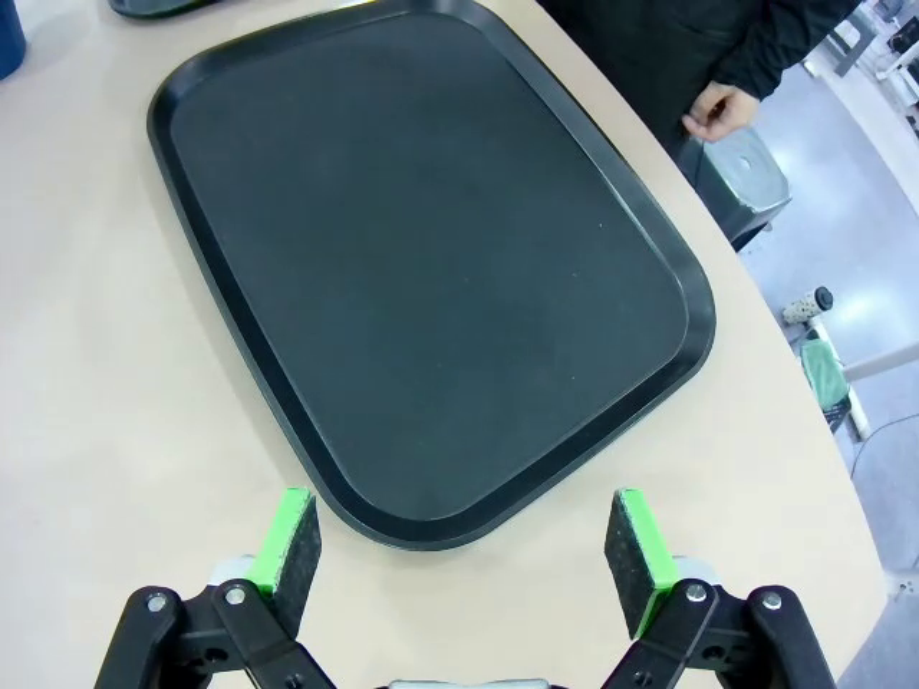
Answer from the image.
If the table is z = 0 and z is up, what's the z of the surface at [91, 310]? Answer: Relative to the table, the height of the surface at [91, 310] is 0.0 in.
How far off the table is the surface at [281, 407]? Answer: The surface at [281, 407] is 0.6 in above the table.
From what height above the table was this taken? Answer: The lens's height over the table is 10.1 in.
